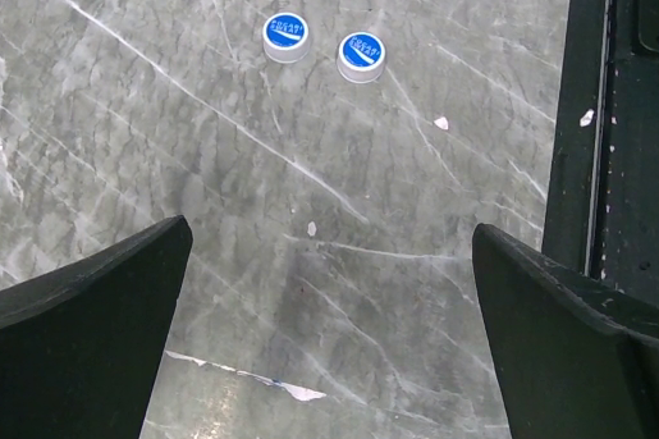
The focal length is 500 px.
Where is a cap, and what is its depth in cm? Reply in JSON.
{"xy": [360, 59], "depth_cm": 31.3}
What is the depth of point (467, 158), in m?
0.310
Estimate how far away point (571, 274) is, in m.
0.102
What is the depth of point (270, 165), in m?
0.302
